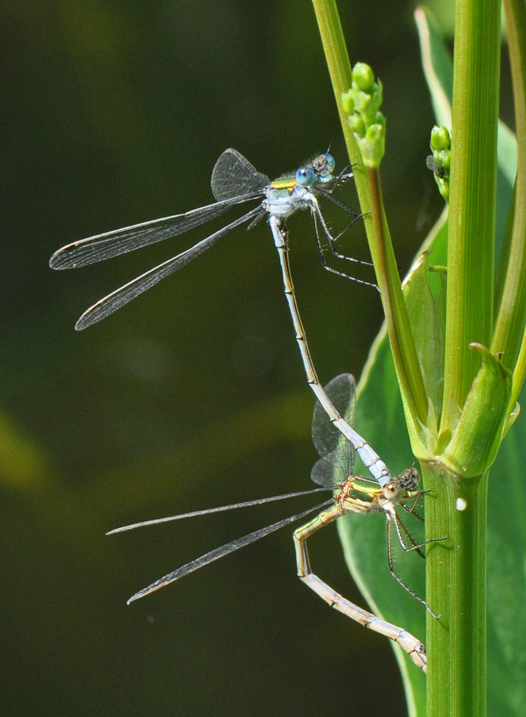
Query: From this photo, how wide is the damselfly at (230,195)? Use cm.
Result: 4.2
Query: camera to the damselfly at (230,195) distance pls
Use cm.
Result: 11.2
